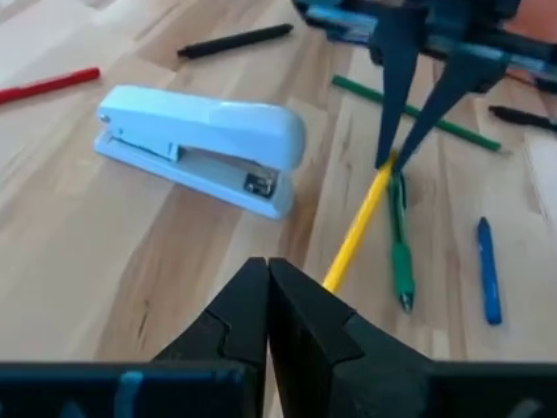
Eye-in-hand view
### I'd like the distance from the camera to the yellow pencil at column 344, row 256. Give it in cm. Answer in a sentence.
It's roughly 24.9 cm from the lens.

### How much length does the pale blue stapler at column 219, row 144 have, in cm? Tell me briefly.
Approximately 11.0 cm.

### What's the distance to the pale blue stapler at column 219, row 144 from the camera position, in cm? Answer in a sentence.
I'd estimate 23.4 cm.

